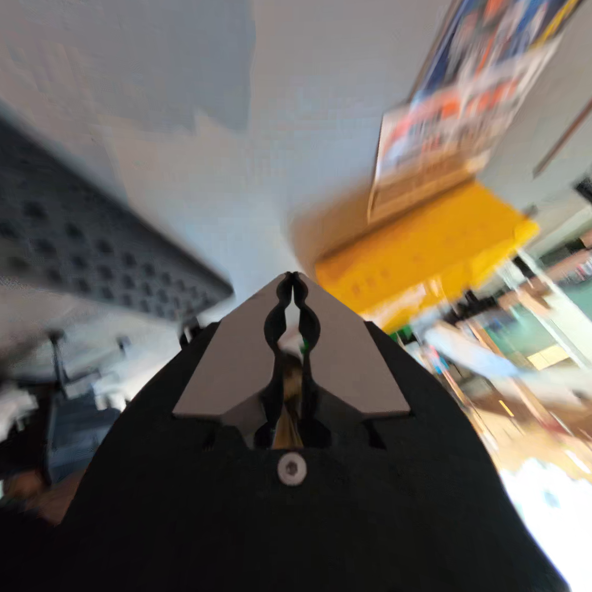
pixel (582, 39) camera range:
21.9 centimetres
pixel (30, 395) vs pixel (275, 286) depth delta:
135.5 centimetres
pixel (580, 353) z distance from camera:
442.4 centimetres
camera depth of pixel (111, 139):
15.1 centimetres
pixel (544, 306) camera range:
234.2 centimetres
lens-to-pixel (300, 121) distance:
18.6 centimetres
